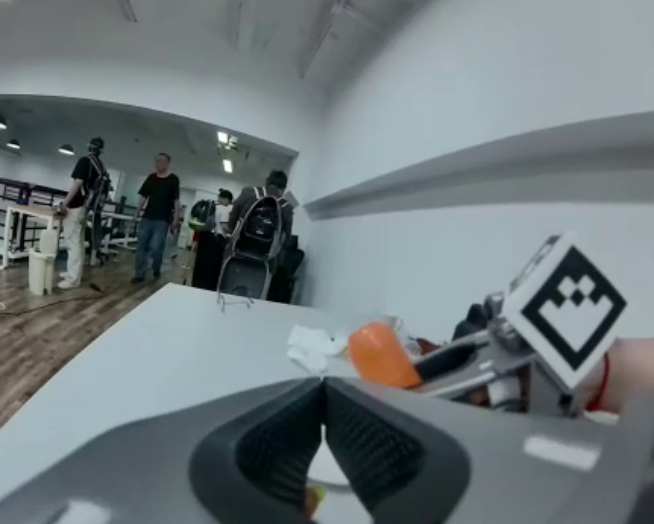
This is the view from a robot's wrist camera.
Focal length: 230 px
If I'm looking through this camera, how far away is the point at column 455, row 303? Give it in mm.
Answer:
795 mm
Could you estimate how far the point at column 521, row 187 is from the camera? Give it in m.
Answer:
0.619 m
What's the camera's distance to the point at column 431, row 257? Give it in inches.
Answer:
37.0 in
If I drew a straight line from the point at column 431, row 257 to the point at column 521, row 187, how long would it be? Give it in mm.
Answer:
439 mm
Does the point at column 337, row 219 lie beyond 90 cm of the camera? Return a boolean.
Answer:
True
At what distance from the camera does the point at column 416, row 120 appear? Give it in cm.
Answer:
95.3 cm
